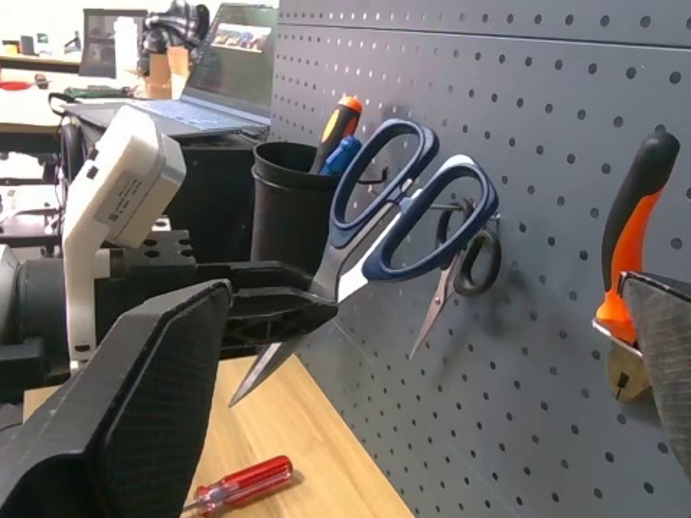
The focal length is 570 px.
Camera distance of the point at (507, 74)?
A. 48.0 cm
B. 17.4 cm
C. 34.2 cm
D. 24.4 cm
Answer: C
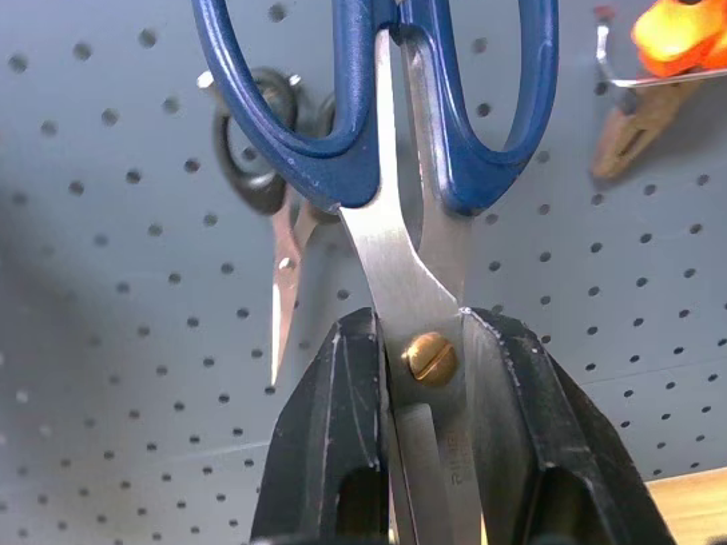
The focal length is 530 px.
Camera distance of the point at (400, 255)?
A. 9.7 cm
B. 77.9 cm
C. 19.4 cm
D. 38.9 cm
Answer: A
